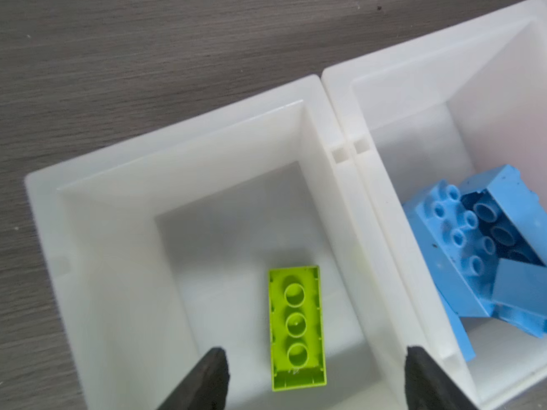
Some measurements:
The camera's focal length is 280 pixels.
[request] If the picture were reflected across its vertical centre line, is the lime green lego at (293, 285) then to the left or right of the light blue lego at (543, 299)?
[reply] Right.
[request] A speaker who always confuses left and right asks for 'the right one' of the lime green lego at (293, 285) and the blue brick at (529, 238) in this picture. Which do they actually want, the blue brick at (529, 238) or the lime green lego at (293, 285)?
[reply] The lime green lego.
[request] Should a rope on the light blue lego at (543, 299) be pulled rightwards to centre it in the frame?
[reply] No.
[request] Is the blue brick at (529, 238) less or more of a hazard to an arm working on the right side of the view than to one on the left?
[reply] More.
